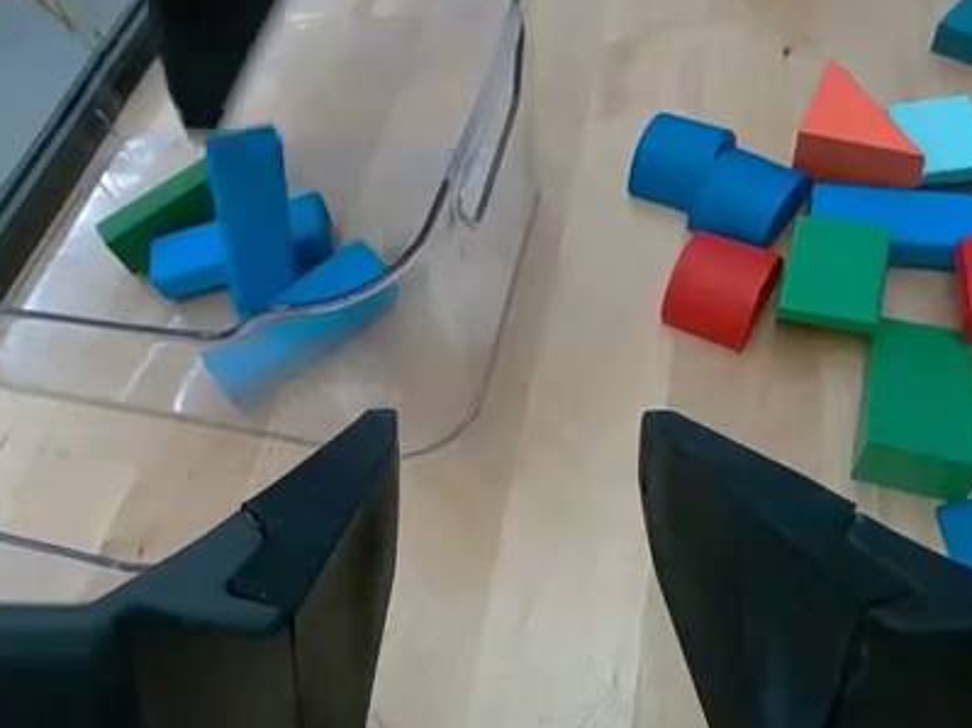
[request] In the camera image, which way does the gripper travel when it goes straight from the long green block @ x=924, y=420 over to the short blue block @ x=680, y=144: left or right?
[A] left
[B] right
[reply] A
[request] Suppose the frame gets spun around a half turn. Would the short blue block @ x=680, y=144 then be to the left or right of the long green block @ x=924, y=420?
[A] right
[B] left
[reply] A
